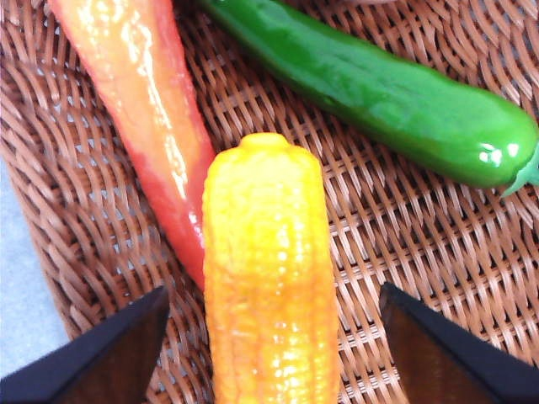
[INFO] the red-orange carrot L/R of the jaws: left
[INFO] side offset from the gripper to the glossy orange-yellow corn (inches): left: 0.1
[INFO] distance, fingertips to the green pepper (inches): 3.1
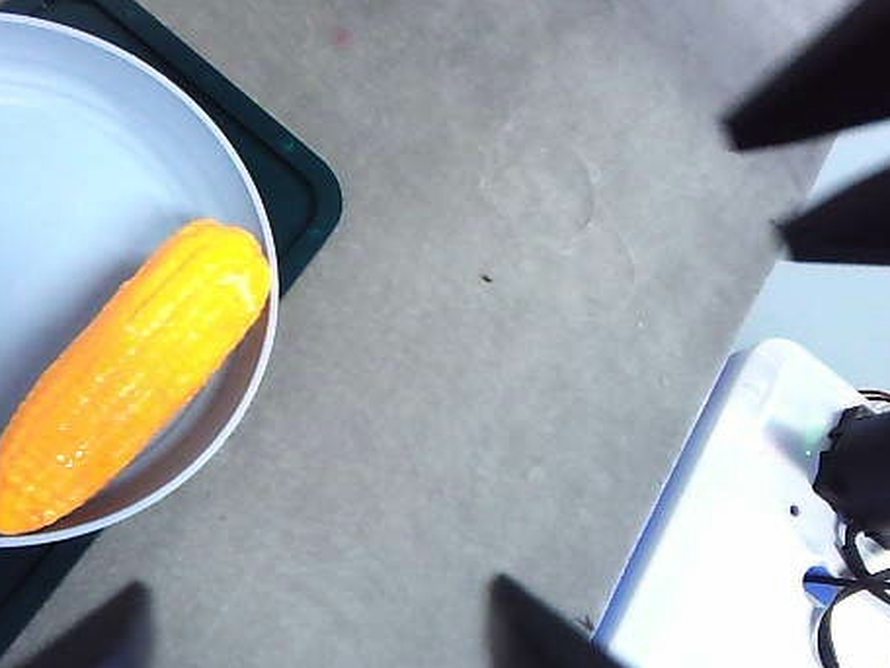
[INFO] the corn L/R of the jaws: left
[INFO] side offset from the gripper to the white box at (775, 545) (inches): right: 8.7
